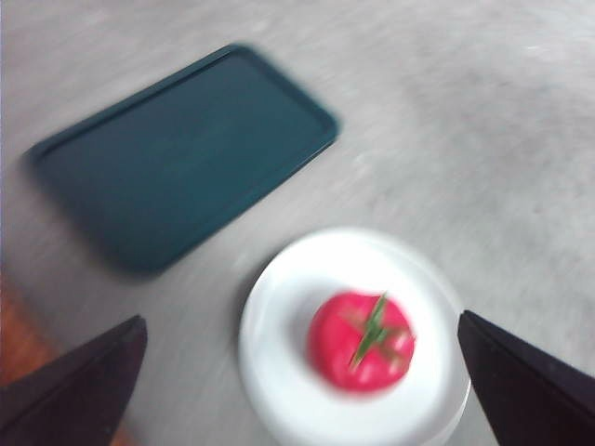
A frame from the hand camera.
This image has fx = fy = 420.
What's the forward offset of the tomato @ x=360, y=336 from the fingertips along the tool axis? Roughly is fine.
Roughly 13 centimeters.
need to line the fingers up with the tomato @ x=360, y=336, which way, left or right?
I'd say right.
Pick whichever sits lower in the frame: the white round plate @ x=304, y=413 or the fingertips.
In the frame, the white round plate @ x=304, y=413 appears lower than the fingertips.
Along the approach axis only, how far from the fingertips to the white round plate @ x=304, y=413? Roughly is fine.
Approx. 14 centimeters.
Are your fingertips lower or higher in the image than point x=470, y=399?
The fingertips are higher in the image.
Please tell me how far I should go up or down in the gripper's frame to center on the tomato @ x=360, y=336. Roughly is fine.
It's 10 centimeters down in the gripper's frame.
